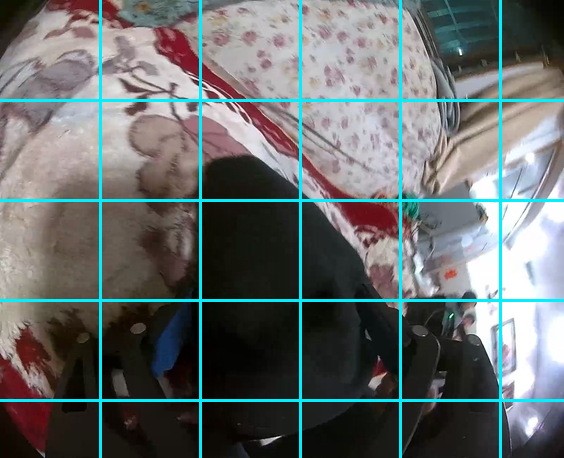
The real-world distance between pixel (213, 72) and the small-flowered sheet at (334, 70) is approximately 27.6 centimeters.
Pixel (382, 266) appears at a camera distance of 55.7 centimeters.
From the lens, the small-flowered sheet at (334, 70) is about 38.9 centimeters away.
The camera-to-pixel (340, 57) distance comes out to 37.0 centimeters.
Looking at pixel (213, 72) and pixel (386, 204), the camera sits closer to pixel (213, 72).
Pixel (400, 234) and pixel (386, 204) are 11.8 centimeters apart.
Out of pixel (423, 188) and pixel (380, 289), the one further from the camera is pixel (423, 188).
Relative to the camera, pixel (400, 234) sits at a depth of 62.2 centimeters.
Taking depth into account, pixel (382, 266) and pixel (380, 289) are 7.1 centimeters apart.
